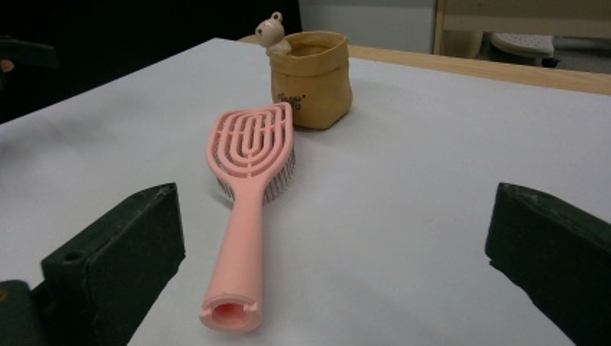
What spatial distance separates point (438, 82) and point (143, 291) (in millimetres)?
367

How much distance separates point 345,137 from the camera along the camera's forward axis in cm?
30.1

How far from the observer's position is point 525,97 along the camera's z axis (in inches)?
12.01

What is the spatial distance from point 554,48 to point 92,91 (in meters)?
2.027

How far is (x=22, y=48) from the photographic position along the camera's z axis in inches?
14.15

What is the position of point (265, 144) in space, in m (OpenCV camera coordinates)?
(-0.032, -0.022, 0.254)

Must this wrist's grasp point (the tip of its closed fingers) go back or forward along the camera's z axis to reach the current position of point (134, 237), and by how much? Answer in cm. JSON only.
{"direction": "back", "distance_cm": 4.4}

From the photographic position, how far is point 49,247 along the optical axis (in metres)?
0.250

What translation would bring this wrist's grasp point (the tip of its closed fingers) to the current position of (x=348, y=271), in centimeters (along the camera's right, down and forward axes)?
(1.7, 5.3, 7.6)

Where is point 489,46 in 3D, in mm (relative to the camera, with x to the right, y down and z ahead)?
(1046, -714, 1766)

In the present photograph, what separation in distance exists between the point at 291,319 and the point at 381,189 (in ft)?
0.379

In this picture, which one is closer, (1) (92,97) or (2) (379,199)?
(2) (379,199)

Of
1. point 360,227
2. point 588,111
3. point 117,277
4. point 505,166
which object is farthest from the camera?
point 588,111

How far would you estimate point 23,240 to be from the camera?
0.262 metres

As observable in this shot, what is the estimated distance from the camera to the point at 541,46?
4.956ft

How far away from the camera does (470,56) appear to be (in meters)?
1.697

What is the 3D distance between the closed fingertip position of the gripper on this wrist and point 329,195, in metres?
0.132

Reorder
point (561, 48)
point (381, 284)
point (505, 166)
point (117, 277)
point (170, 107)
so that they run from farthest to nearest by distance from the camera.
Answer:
point (561, 48)
point (170, 107)
point (505, 166)
point (381, 284)
point (117, 277)

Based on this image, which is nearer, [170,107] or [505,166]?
[505,166]

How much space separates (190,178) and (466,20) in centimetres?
141.7

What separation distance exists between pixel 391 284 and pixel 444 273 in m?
0.031

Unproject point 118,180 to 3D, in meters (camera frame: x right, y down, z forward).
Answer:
(-0.184, 0.008, 0.308)

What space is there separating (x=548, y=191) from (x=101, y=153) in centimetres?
42.7

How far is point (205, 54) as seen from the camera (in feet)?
1.983

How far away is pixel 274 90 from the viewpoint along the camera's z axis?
1.045 feet

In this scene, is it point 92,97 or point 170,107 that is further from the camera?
point 92,97

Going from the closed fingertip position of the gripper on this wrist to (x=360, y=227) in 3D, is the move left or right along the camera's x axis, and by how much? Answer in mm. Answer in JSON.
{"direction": "right", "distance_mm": 29}
